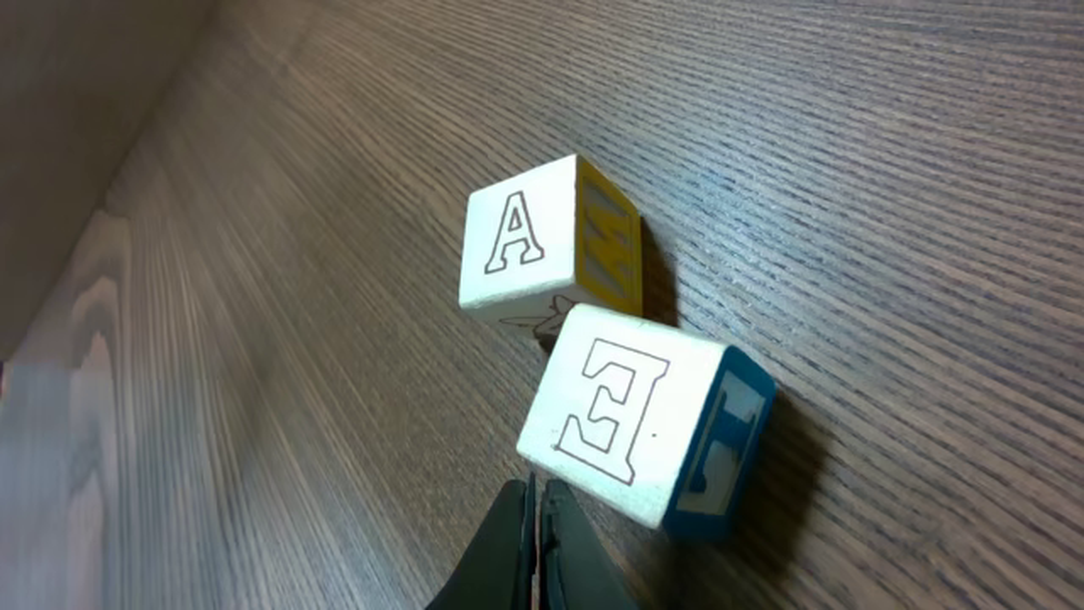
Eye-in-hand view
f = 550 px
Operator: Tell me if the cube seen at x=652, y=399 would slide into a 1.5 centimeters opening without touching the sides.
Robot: No
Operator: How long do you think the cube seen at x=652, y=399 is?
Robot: 4.1 centimeters
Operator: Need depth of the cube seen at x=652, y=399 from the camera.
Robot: 8.6 centimeters
